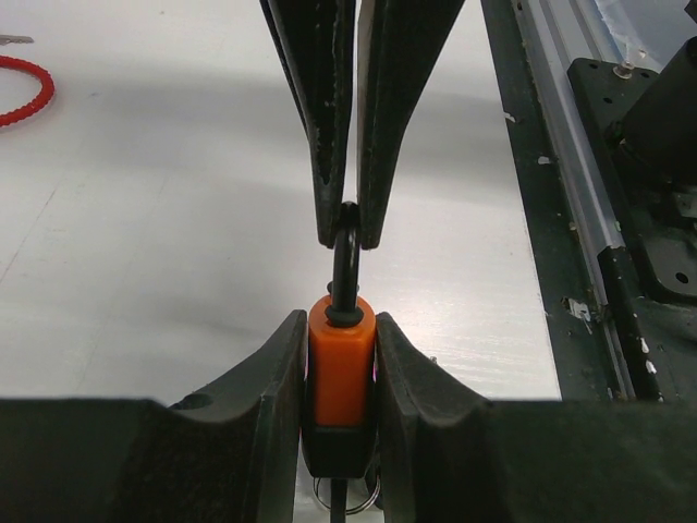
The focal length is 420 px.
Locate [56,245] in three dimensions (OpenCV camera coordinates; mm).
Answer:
(-130, -10, 185)

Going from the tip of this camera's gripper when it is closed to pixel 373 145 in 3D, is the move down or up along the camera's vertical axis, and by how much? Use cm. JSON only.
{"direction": "up", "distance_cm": 4.6}

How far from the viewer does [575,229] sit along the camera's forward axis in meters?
0.25

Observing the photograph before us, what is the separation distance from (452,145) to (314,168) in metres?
0.18

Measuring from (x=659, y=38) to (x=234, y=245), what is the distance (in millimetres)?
398

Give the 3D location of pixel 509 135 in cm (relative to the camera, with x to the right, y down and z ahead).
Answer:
(10.1, -8.4, 26.8)

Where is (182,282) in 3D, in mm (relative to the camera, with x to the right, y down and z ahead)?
(-73, 6, 183)

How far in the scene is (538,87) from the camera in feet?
1.07

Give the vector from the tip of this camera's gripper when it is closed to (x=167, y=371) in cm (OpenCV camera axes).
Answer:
(-6.7, 2.1, 1.3)

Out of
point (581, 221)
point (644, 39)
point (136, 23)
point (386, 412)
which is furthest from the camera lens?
point (644, 39)

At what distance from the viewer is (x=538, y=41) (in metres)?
0.34

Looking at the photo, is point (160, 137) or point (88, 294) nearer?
point (88, 294)

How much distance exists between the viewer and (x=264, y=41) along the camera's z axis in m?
0.29

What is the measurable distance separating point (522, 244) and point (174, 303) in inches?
6.75

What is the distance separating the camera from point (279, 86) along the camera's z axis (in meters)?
0.26

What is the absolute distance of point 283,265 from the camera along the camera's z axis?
194mm

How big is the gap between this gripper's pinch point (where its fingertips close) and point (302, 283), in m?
0.05

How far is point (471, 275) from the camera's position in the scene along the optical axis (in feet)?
0.68

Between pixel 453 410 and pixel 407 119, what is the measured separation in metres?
0.06

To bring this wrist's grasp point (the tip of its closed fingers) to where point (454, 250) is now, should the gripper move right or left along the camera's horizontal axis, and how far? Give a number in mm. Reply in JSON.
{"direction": "right", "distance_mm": 56}

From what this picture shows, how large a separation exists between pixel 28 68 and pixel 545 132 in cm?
32.8

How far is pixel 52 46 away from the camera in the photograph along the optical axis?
256mm

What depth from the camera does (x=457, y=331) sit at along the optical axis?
0.618ft

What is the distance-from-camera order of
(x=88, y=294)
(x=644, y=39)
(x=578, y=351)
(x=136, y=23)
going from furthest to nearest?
(x=644, y=39) → (x=136, y=23) → (x=578, y=351) → (x=88, y=294)

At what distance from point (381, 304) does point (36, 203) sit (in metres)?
0.17

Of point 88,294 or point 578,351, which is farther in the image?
point 578,351

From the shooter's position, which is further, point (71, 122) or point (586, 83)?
point (586, 83)
